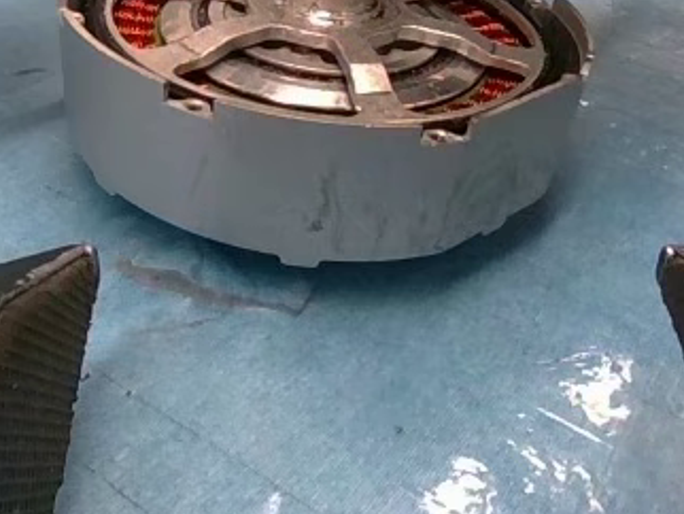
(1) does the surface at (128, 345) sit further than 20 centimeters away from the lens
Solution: nope
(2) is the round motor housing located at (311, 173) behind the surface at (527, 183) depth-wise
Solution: nope
